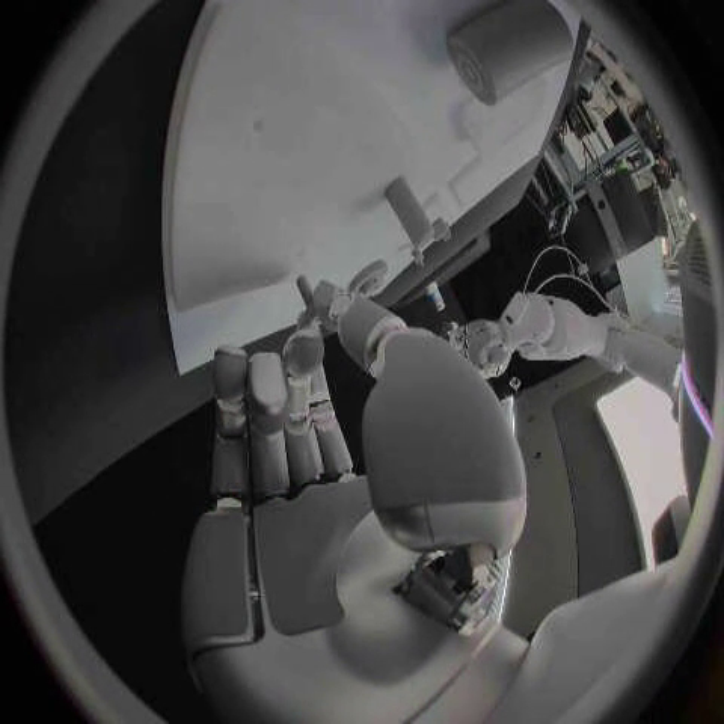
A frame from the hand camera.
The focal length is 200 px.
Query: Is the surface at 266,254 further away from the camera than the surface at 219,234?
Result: yes
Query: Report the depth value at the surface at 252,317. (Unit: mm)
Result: about 163mm
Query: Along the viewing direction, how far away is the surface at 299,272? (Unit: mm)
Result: about 160mm
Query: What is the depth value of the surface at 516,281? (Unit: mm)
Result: about 2285mm
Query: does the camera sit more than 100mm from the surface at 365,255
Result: yes
